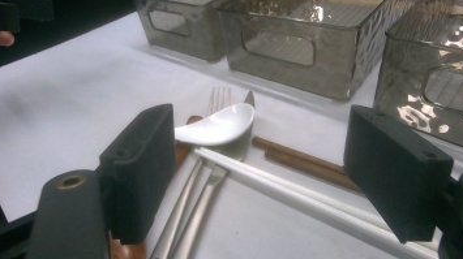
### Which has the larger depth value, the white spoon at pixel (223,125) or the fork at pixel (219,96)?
the fork

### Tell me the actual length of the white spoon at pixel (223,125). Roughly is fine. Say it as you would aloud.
sixty-five millimetres

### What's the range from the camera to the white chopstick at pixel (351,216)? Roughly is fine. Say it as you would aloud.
one hundred eighty-one millimetres

